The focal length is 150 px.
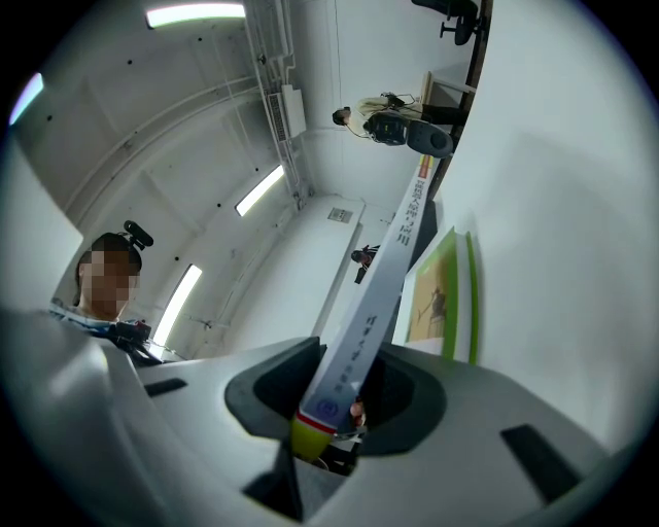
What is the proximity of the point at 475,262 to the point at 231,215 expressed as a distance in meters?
3.118

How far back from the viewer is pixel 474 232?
0.190 metres

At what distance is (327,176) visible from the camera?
3.713 meters

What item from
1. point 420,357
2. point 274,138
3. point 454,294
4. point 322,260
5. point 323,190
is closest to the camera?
point 420,357

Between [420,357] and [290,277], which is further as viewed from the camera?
[290,277]

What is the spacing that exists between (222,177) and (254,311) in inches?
96.48

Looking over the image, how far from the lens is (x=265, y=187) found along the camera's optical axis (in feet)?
7.407

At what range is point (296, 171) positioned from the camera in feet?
10.485

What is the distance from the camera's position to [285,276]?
10.043 feet

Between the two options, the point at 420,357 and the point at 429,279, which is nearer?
the point at 420,357

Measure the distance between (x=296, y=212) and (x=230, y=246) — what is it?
1.917 m

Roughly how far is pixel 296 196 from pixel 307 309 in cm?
246.8

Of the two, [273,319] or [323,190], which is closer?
[273,319]

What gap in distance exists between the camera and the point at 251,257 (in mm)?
2767

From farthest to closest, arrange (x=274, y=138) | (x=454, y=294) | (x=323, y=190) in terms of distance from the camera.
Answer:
1. (x=323, y=190)
2. (x=274, y=138)
3. (x=454, y=294)

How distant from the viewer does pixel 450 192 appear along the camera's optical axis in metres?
0.306

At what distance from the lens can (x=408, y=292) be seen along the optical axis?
0.459 metres

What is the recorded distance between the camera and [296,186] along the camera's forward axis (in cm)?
344.4

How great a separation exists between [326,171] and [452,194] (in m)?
3.970

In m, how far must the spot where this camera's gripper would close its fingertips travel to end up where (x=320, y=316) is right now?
2.817

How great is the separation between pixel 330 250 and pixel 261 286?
1.628m

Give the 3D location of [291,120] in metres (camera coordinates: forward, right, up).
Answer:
(2.180, -0.801, 2.558)

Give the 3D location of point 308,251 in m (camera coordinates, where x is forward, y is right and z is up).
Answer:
(3.334, -0.603, 0.227)

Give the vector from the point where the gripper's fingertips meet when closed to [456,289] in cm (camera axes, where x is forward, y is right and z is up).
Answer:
(5.6, 15.6, 1.9)

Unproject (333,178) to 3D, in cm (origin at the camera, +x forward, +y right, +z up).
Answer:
(371.4, -7.9, 215.1)

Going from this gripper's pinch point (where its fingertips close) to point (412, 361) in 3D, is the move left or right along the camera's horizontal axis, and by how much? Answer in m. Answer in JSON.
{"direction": "right", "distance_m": 0.049}

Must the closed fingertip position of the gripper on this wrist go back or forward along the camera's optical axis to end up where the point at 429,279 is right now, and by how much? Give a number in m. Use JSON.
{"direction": "forward", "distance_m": 0.151}
